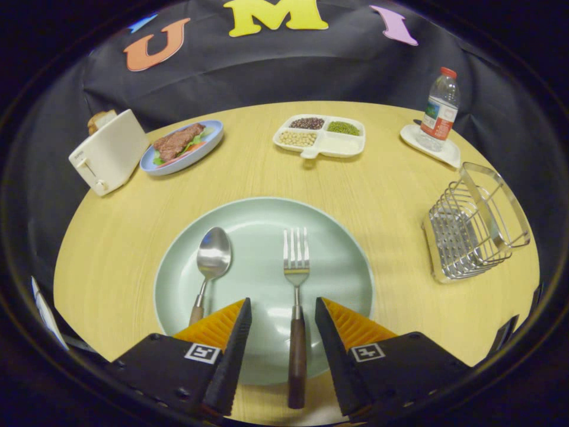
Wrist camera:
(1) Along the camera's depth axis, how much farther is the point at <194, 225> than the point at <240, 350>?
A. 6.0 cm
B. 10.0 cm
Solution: B. 10.0 cm
